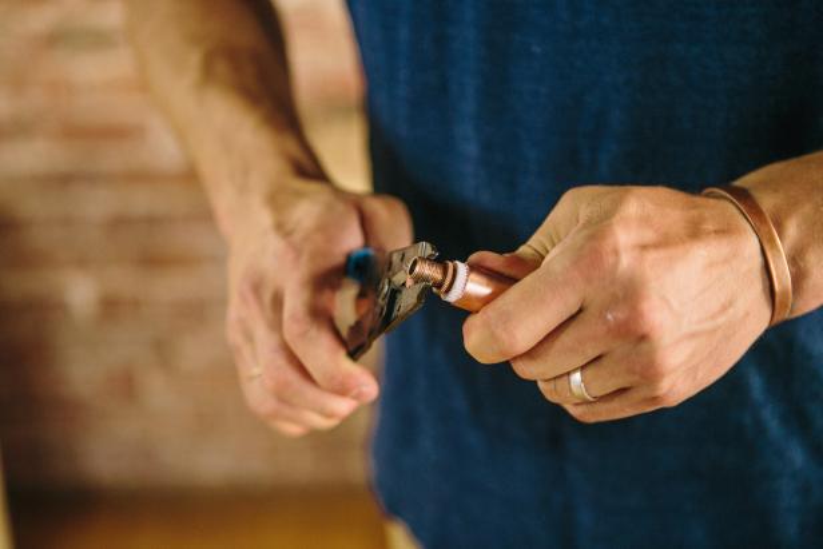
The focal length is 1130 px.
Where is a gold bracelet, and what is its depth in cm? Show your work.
Position in the image: (766, 245)
Opposite edges: (732, 186), (790, 310)
Span in the image = sqrt((790 - 732)^2 + (310 - 186)^2) = 137 px
Actual span: about 4.7 cm
Depth = focal length * actual span / span in the image = 1130 * 4.7 / 137 = 38.8 cm
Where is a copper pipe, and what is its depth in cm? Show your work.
Position in the image: (462, 277)
Opposite edges: (408, 269), (503, 291)
Span in the image = sqrt((503 - 408)^2 + (291 - 269)^2) = 98 px
Actual span: about 3.3 cm
Depth = focal length * actual span / span in the image = 1130 * 3.3 / 98 = 38.1 cm
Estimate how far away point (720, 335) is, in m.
0.392
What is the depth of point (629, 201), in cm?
37.7
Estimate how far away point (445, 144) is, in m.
0.510
